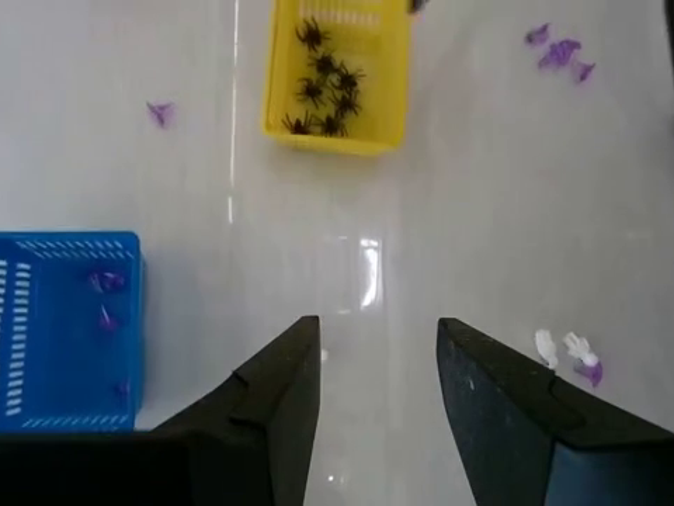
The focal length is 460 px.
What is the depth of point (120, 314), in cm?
37.3
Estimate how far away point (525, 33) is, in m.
0.449
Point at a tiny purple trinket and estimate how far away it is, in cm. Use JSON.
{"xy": [537, 37], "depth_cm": 44.9}
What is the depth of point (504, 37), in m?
0.446
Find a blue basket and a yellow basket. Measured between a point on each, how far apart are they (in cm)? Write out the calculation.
Blue basket: pixel (52, 364), depth ≈ 36.4 cm
Yellow basket: pixel (365, 26), depth ≈ 42.0 cm
Gap across the image ≈ 39.5 cm
Depth gap = 42.0 − 36.4 = 5.6 cm
Total distance = √(gap across the image² + depth gap²) = √(39.5² + 5.6²) = 39.9 cm
